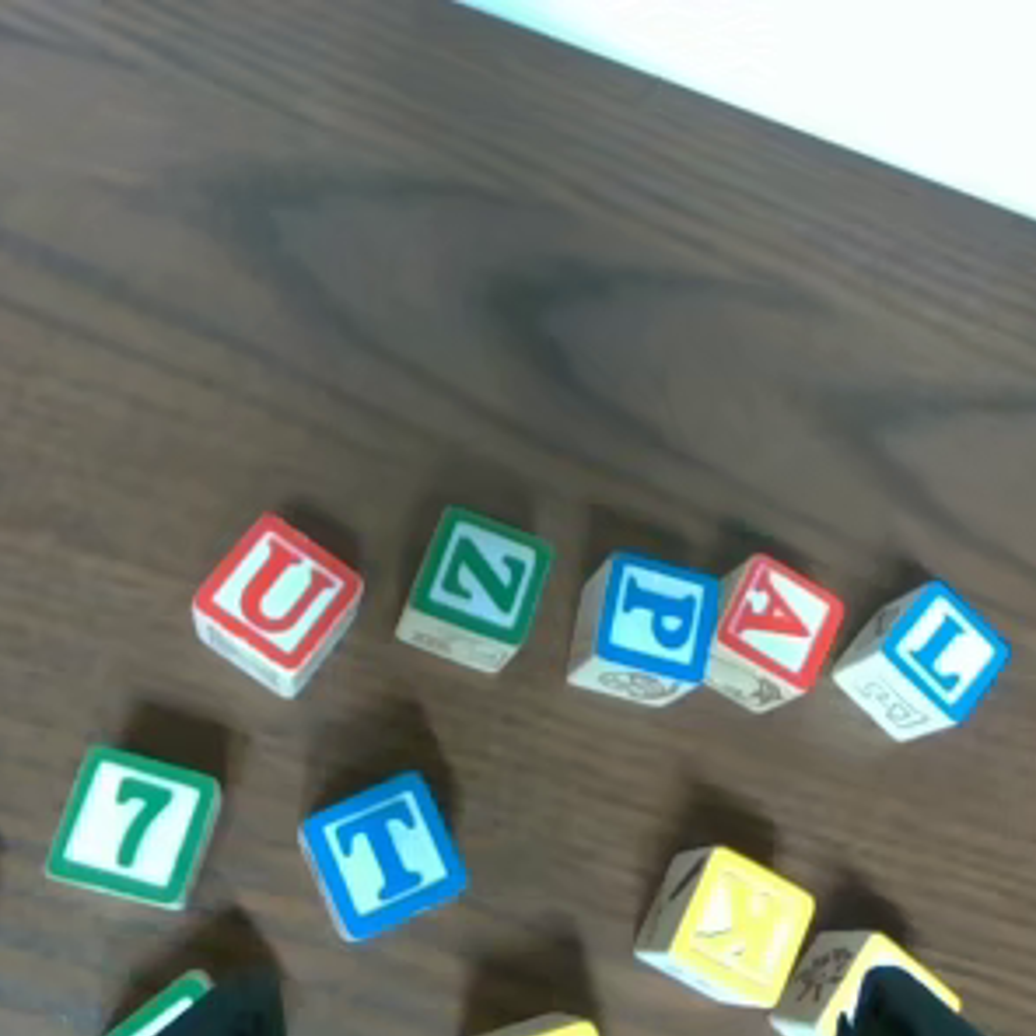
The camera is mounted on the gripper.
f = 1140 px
Query: For a two-finger grasp, how wide is the yellow-faced cube located at (733, 911)? Use centimeters.
Result: Best guess: 3.6 centimetres.
Query: What is the distance between the camera and the yellow-faced cube located at (733, 911)? Use centimeters.
Result: Depth: 27.8 centimetres.
